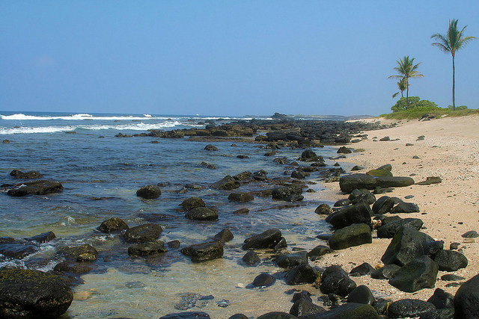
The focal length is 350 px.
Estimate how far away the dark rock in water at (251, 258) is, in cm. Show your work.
Endpoints: (241, 259), (260, 259)
Real size ~ 31.2 cm
Size in the image = 260 - 241 = 19 px
Depth = focal length * real size / size in the image = 350 * 31.2 / 19 = 574.7 cm
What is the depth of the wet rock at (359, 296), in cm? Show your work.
Endpoints: (346, 298), (375, 298)
Real size ~ 32.5 cm
Size in the image = 375 - 346 = 29 px
Depth = focal length * real size / size in the image = 350 * 32.5 / 29 = 392.2 cm
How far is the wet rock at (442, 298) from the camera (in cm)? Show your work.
Endpoints: (427, 300), (453, 300)
Real size ~ 27.7 cm
Size in the image = 453 - 427 = 26 px
Depth = focal length * real size / size in the image = 350 * 27.7 / 26 = 372.9 cm
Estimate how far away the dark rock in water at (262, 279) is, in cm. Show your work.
Endpoints: (252, 282), (275, 280)
Real size ~ 32.8 cm
Size in the image = sqrt((275 - 252)**2 + (282 - 280)**2) = 23 px
Depth = focal length * real size / size in the image = 350 * 32.8 / 23 = 499.1 cm
